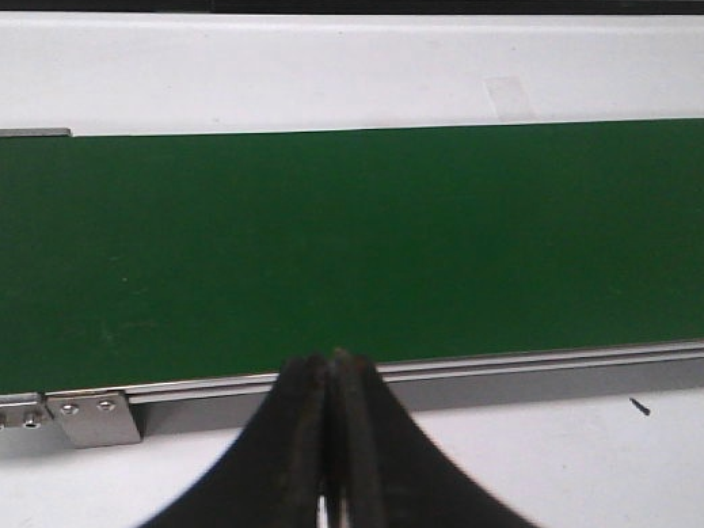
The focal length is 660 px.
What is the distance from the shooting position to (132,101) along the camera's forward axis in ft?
1.549

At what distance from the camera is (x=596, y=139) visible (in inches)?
16.20

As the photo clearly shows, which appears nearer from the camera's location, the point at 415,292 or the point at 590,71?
the point at 415,292

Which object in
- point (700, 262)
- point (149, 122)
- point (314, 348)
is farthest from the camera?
point (149, 122)

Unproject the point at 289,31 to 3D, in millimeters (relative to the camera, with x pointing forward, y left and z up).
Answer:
(531, 50, 187)

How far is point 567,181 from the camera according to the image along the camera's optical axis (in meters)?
0.391

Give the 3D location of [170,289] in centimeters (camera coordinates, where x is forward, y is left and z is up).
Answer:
(32.1, 8.9, -1.3)

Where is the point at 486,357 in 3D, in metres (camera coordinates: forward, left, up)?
(0.324, -0.064, -0.045)

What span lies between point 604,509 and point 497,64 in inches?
13.39

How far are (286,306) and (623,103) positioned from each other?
353 millimetres

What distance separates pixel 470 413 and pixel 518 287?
3.28 inches

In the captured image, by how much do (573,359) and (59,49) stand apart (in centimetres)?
41.7

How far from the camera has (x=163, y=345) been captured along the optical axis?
12.04 inches

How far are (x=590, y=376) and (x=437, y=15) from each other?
1.072ft

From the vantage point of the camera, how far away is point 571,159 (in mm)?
400

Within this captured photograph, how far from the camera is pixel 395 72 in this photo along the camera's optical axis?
0.521 meters

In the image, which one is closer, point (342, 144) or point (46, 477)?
point (46, 477)

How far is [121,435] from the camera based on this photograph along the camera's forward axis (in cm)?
33.4

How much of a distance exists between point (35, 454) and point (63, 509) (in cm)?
3.3

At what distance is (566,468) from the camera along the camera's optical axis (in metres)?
0.373

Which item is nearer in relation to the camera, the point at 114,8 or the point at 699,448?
the point at 699,448

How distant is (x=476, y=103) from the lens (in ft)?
1.686

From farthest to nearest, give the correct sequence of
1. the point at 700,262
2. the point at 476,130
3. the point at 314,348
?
the point at 476,130
the point at 700,262
the point at 314,348
